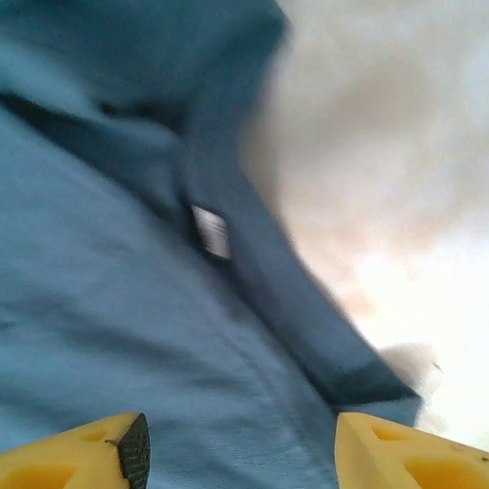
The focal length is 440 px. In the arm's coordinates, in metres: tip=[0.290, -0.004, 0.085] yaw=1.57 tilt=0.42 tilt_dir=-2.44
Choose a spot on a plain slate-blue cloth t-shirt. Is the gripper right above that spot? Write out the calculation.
Plain slate-blue cloth t-shirt: at (62, 132)
Where the gripper would land: (293, 341)
Error right in the image ≈ -0.089 m
Error up in the image ≈ 0.078 m
Image right, in the arm's axes = (cos(yaw), sin(yaw)) = (cos(1.57), sin(1.57)) = (0.001, 1.000)
Image up, in the arm's axes = (-sin(yaw), cos(yaw)) = (-1.000, 0.001)
Move = error right * image right + error up * image up = -0.089 * (0.001, 1.000) + 0.078 * (-1.000, 0.001) = (-0.078, -0.089) m
Target = tip + move = (0.290, -0.004) + (-0.078, -0.089) = (0.212, -0.093) m
Length of the move = sqrt((-0.078)^2 + (-0.089)^2) = 0.118 m
Lined up (within 0.02 m)? 0.118 >= 0.02, so no
